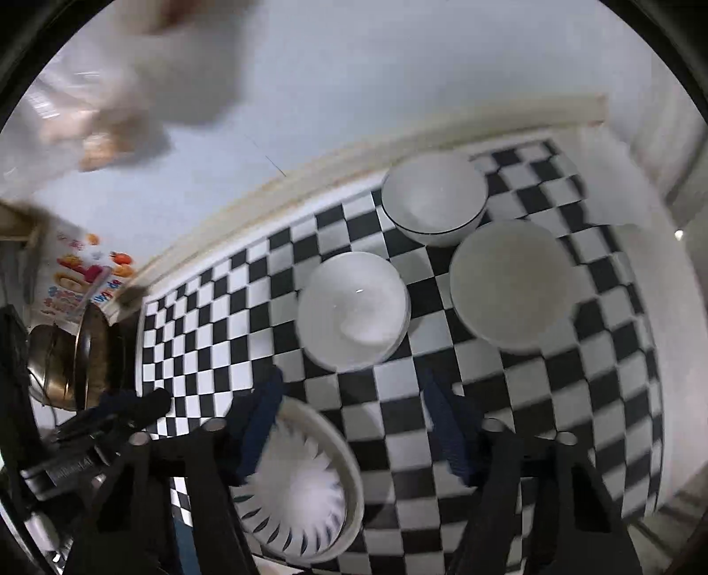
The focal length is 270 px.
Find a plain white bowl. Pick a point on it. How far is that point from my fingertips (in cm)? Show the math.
Where the fingertips would meet: pixel (353, 373), depth ≈ 12.9 cm
Plain white bowl: pixel (355, 304), depth ≈ 29.1 cm
Ahead = object depth - fingertip depth = 29.1 - 12.9 = 16.2 cm
Right of the fingertips ≈ 0.3 cm
Down from the fingertips ≈ -3.0 cm
Total distance = √(ahead² + right² + down²) = √(16.2² + 0.3² + (-3.0)²) = 16.5 cm
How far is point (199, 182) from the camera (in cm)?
32.0
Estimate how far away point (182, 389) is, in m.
0.382
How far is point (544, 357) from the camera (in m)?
0.204
